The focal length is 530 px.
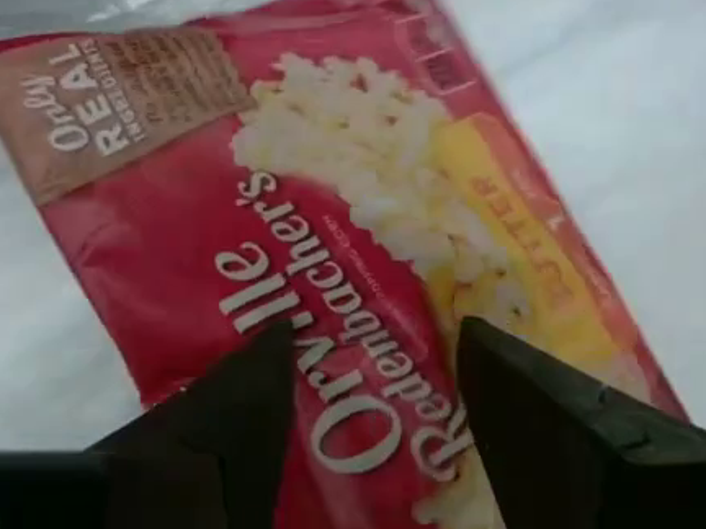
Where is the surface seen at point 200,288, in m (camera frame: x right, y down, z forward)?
(-0.030, 0.005, 0.102)

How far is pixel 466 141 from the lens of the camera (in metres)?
0.12

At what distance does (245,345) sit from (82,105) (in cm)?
6.2

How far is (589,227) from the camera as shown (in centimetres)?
12.7

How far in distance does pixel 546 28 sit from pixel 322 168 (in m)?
0.07

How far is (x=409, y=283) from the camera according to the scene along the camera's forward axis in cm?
10.8

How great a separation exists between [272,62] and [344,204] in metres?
0.04

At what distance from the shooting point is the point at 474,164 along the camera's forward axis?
0.12m

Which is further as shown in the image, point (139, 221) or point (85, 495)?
point (139, 221)

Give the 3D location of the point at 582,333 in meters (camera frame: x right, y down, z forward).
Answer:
(0.050, 0.015, 0.119)

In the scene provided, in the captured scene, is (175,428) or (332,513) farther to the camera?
(332,513)

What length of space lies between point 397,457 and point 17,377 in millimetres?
73

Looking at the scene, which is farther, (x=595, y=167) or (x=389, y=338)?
(x=595, y=167)

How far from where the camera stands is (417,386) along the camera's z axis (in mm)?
104

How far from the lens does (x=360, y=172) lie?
0.371 ft

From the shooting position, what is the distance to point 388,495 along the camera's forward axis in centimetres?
9.9

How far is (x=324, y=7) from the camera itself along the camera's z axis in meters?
0.12

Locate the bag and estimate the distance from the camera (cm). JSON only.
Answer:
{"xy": [363, 400], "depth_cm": 10.2}
